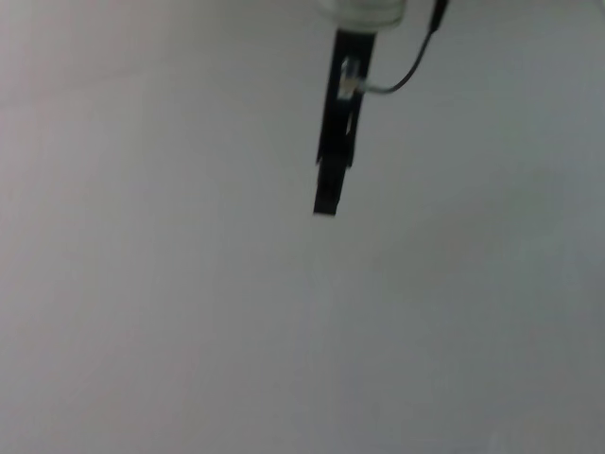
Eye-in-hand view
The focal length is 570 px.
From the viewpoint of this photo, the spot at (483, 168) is 20.1 inches away.
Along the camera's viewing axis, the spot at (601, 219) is 19.4 inches out.
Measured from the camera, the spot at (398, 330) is 18.5 inches away.
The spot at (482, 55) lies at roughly 21.6 inches from the camera.
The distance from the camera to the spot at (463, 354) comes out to 18.2 inches.
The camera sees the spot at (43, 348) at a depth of 19.1 inches.
